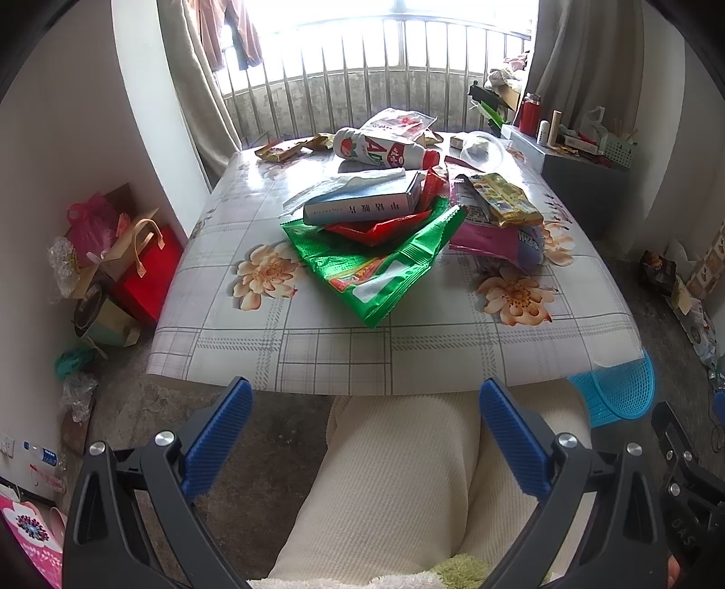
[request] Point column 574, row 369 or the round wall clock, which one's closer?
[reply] This photo doesn't show any round wall clock.
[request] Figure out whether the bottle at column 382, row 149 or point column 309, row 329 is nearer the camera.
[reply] Point column 309, row 329.
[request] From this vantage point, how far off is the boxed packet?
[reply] About 0.290 m.
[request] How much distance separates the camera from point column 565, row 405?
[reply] About 0.199 m.
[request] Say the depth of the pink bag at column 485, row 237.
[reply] About 0.273 m.
